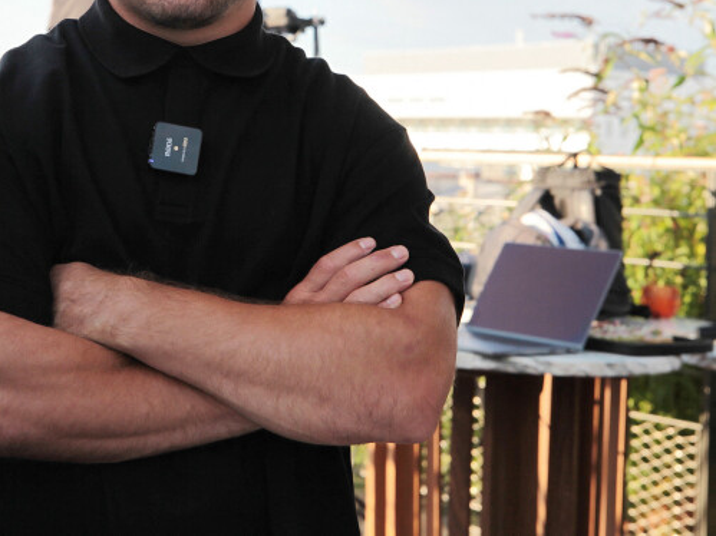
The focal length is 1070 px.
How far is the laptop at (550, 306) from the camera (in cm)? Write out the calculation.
Edges: (460, 350), (620, 252)
True size ≈ 41.2 cm
Size in the image = √((620 − 460)² + (350 − 252)²) = 188 px
Distance from the camera = focal length × true size ÷ size in the image = 1070 × 41.2 ÷ 188 = 234.5 cm
